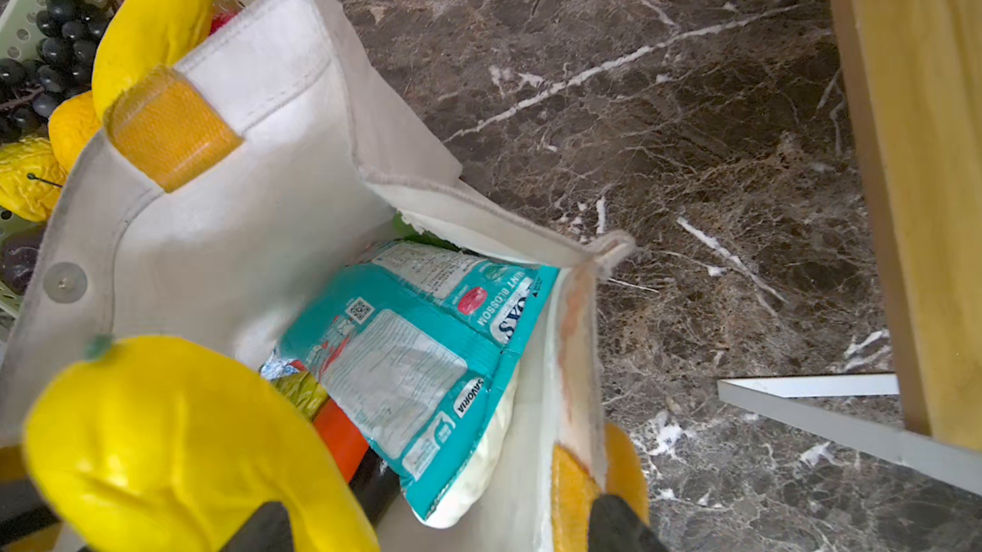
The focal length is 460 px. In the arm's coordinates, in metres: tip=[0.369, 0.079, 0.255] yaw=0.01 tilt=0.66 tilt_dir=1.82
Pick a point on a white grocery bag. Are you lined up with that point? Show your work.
White grocery bag: pixel (205, 262)
Going straight down, the gripper lands at: (486, 423)
Error right in the picture: about -0.127 m
Error up in the picture: about 0.071 m
Picture right, in the arm's axes = (cos(yaw), sin(yaw)) = (cos(0.01), sin(0.01)) = (1.000, 0.010)
Picture up, in the arm's axes = (-sin(yaw), cos(yaw)) = (-0.010, 1.000)
Move = error right * picture right + error up * picture up = -0.127 * (1.000, 0.010) + 0.071 * (-0.010, 1.000) = (-0.128, 0.070) m
Goal = tip + move = (0.369, 0.079) + (-0.128, 0.070) = (0.241, 0.149) m
Distance to move = sqrt((-0.128)^2 + 0.070^2) = 0.146 m
Lined up (within 0.02 m)? 0.146 >= 0.02, so no
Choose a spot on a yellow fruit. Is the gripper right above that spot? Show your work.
Yellow fruit: pixel (164, 441)
Going straight down, the gripper lands at: (486, 423)
Error right in the picture: about -0.058 m
Error up in the picture: about 0.016 m, ignoring height (the point only appears below the landing spot because of the viewpoint)
Picture right, in the arm's axes = (cos(yaw), sin(yaw)) = (cos(0.01), sin(0.01)) = (1.000, 0.010)
Picture up, in the arm's axes = (-sin(yaw), cos(yaw)) = (-0.010, 1.000)
Move = error right * picture right + error up * picture up = -0.058 * (1.000, 0.010) + 0.016 * (-0.010, 1.000) = (-0.058, 0.015) m
Goal = tip + move = (0.369, 0.079) + (-0.058, 0.015) = (0.311, 0.094) m
Distance to move = sqrt((-0.058)^2 + 0.015^2) = 0.060 m
Lined up (within 0.02 m)? 0.060 >= 0.02, so no
